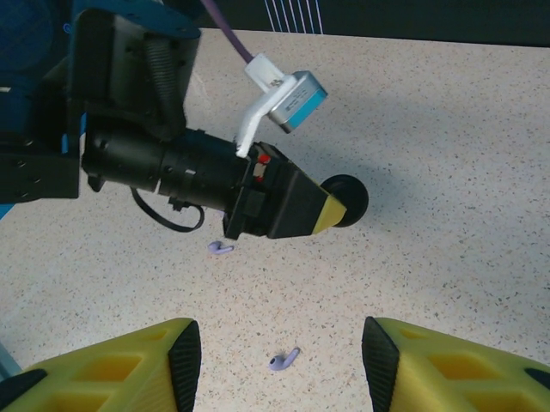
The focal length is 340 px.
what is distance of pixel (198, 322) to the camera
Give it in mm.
391 millimeters
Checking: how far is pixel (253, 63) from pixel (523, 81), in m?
0.399 meters
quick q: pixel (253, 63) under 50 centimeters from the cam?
Yes
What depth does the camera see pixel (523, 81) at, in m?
0.438 meters
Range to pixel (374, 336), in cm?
8.3 centimeters
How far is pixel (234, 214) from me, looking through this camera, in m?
0.236 meters
